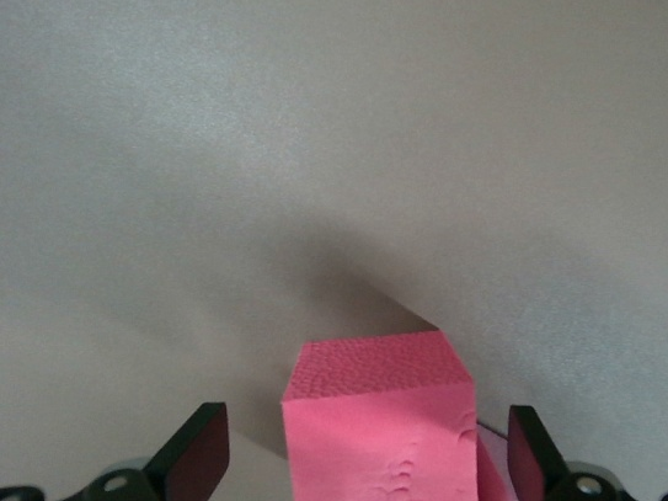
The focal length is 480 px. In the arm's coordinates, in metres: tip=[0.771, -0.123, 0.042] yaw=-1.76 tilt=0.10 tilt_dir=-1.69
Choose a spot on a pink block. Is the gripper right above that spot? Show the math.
Pink block: at (381, 406)
Where the gripper would land: (367, 431)
Offset right in the picture ≈ 0.004 m
Offset up in the picture ≈ 0.015 m
Picture right, in the arm's axes = (cos(yaw), sin(yaw)) = (cos(-1.76), sin(-1.76)) = (-0.188, -0.982)
Picture up, in the arm's axes = (-sin(yaw), cos(yaw)) = (0.982, -0.188)
Move = offset right × picture right + offset up × picture up = 0.004 × (-0.188, -0.982) + 0.015 × (0.982, -0.188) = (0.014, -0.007) m
Goal = tip + move = (0.771, -0.123) + (0.014, -0.007) = (0.785, -0.130) m
Distance to move = √(0.014² + (-0.007)²) = 0.016 m
Lined up (within 0.02 m)? 0.016 < 0.02, so yes
